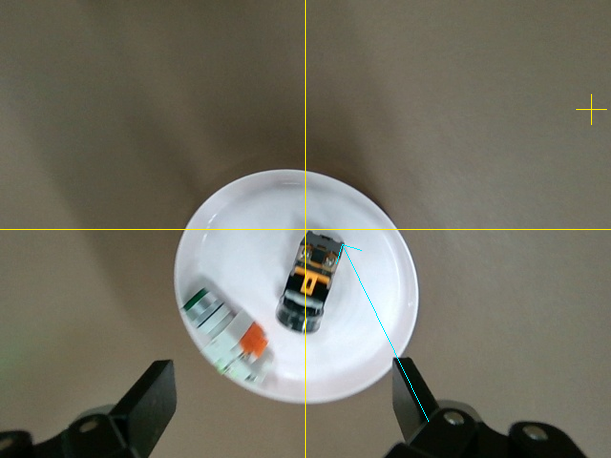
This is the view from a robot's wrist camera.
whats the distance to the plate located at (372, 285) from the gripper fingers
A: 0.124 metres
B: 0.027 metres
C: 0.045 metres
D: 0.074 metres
A
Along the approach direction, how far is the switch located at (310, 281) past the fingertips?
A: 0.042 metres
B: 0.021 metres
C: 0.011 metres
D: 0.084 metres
D
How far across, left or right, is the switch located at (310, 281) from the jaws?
0.014 metres right
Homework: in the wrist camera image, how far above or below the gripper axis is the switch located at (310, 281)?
0.016 metres up
